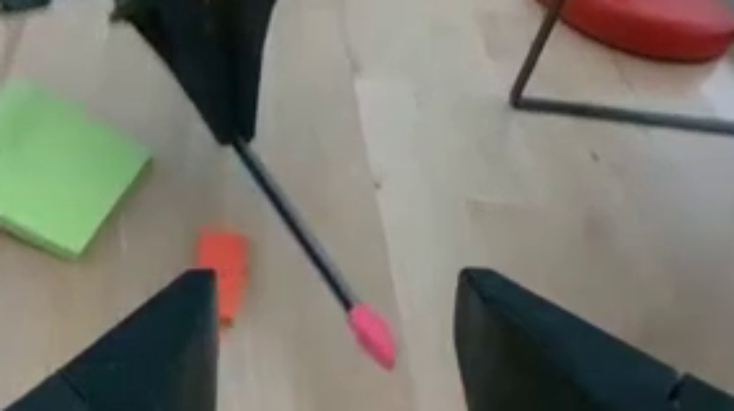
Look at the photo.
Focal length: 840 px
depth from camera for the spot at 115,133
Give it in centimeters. 37.9 cm
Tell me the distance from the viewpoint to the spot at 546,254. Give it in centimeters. 41.1 cm
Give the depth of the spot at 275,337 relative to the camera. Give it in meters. 0.334 m
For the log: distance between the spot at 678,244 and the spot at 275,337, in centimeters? 22.1 cm
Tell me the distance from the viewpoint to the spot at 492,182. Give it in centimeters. 44.1 cm
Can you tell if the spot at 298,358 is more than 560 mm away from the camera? no
